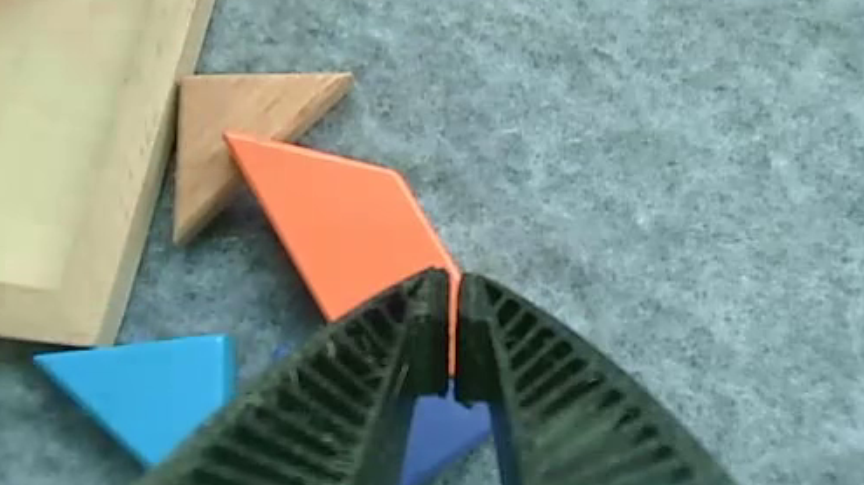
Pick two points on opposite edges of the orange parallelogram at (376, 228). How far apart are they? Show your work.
True size ≈ 2.5 cm
Edges: (301, 273), (418, 203)
Size in pixels = √((418 − 301)² + (273 − 203)²) = 136 px
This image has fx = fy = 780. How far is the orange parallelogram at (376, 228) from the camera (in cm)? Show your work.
Distance from the camera = focal length × true size ÷ size in pixels = 780 × 2.5 ÷ 136 = 14.3 cm
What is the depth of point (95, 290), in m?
0.146
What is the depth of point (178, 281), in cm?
15.7
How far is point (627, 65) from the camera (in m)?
0.179
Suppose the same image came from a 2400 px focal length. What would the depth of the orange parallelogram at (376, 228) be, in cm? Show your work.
Distance from the camera = focal length × true size ÷ size in pixels = 2400 × 2.5 ÷ 136 = 44.1 cm
